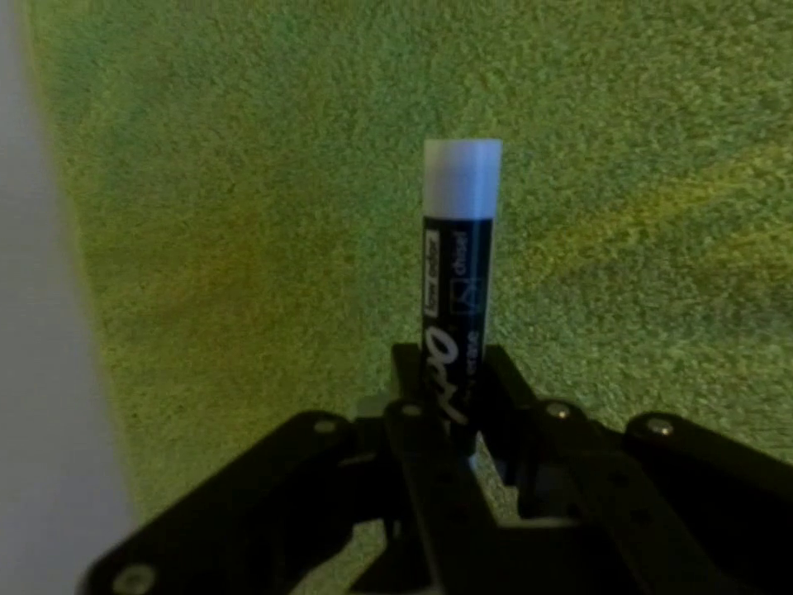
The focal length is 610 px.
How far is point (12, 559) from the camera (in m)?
0.34
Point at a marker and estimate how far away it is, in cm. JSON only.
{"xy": [460, 188], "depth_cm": 13.7}
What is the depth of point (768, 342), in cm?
16.9
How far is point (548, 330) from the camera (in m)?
0.19
